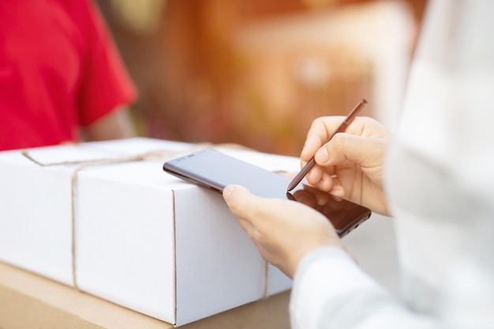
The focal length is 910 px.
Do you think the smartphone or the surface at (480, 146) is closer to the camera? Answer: The surface at (480, 146).
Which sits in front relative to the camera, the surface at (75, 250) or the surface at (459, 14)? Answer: The surface at (459, 14).
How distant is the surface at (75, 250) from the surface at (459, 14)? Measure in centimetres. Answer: Approximately 36.4 cm.
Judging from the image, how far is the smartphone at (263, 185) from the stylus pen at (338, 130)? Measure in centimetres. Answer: Approximately 8.5 cm.
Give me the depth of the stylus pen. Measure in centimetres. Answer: Approximately 71.8 cm.
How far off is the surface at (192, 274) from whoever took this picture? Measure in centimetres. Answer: Approximately 66.1 cm.
